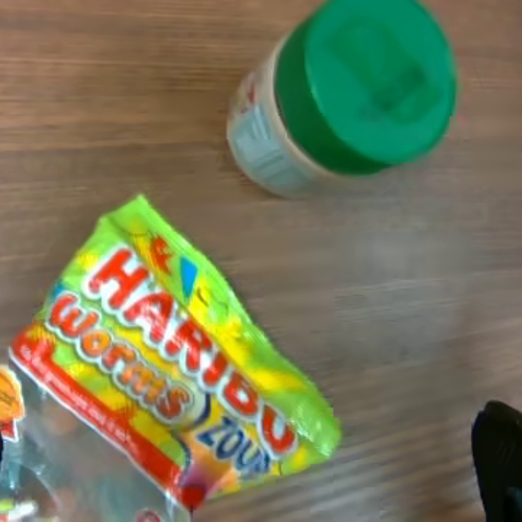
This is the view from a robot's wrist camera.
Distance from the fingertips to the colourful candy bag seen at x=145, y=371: 104 millimeters.
